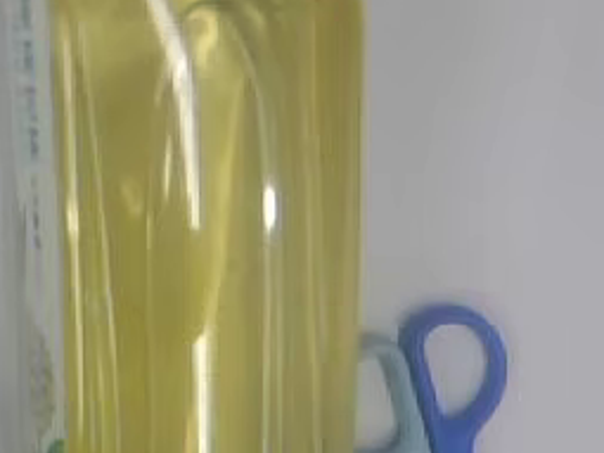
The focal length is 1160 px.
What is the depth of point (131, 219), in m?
0.201
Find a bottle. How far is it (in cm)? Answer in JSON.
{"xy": [183, 53], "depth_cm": 19.3}
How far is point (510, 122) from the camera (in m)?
0.282
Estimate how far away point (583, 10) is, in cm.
28.1
